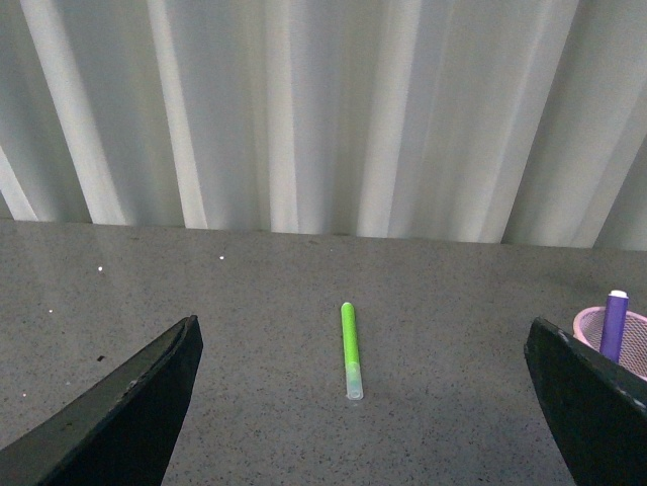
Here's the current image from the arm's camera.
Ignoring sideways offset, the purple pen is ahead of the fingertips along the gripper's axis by 8.5 in.
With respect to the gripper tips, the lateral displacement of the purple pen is 10.3 in right.
